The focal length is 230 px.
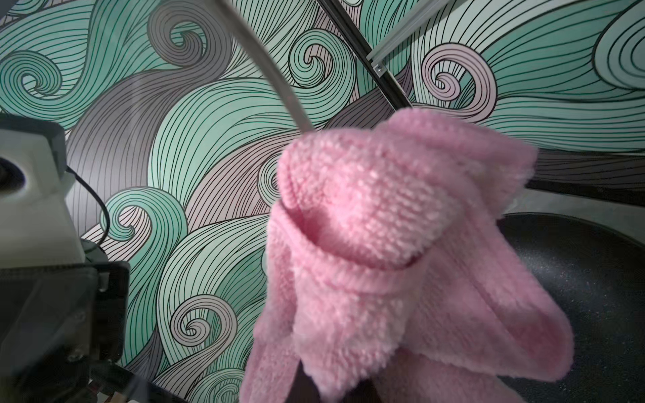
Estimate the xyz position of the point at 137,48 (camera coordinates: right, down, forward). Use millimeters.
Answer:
(-435, -320, 516)

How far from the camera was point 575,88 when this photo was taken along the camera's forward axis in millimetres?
321

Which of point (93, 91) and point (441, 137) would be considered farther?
point (93, 91)

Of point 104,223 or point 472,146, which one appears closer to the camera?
point 472,146

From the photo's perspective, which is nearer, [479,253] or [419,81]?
[479,253]

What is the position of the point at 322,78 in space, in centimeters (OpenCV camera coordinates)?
(-1.5, -30.2, 60.7)

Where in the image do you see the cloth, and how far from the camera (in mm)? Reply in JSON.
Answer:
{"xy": [367, 244], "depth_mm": 54}

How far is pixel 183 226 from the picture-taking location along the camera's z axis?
597 mm

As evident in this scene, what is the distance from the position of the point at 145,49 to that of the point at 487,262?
2.402 ft

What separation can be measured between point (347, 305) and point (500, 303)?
0.053 m

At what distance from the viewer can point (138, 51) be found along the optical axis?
1.696 feet

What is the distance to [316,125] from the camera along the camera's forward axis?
62.6 cm

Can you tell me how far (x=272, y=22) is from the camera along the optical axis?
1.848 ft

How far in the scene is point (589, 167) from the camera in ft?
1.237

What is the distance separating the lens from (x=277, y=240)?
6.8 centimetres

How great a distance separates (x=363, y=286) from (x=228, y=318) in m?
0.749

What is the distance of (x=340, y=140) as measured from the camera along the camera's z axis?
0.056m

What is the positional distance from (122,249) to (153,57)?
1.453 feet
